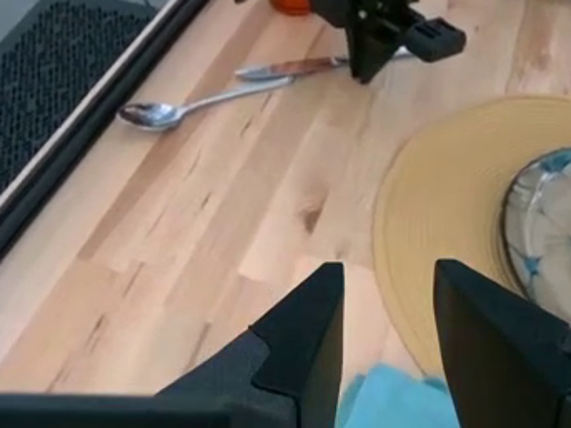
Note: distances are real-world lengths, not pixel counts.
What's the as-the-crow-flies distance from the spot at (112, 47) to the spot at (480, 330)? 0.95m
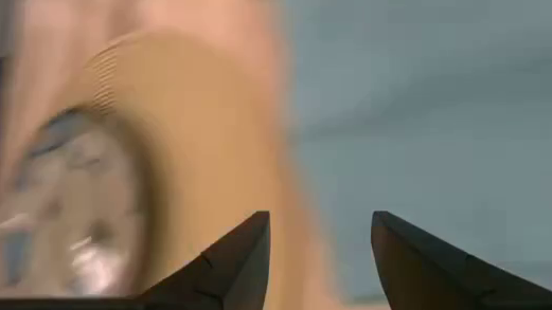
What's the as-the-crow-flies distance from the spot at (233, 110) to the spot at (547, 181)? 0.19m
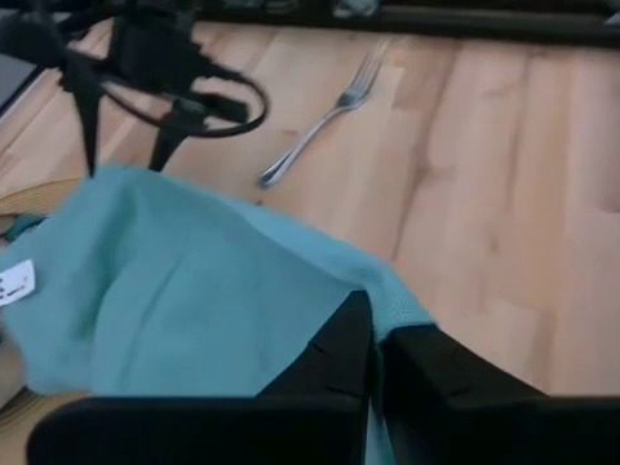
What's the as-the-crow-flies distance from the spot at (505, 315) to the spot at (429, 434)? 0.28m
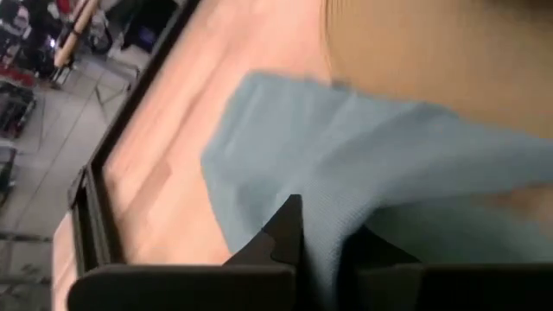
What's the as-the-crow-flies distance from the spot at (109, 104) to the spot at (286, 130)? 3.90m
